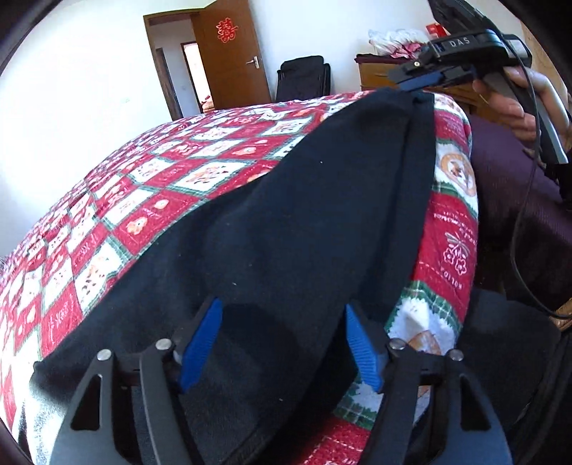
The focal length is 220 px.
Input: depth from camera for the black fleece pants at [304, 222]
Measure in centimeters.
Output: 15.3 cm
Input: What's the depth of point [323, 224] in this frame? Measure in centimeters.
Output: 14.9 cm
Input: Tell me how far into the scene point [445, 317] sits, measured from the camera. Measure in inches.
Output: 4.3 in
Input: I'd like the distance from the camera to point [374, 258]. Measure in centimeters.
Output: 13.0 cm
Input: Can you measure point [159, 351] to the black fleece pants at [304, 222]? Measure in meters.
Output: 0.121 m
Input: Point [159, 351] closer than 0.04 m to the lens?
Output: no
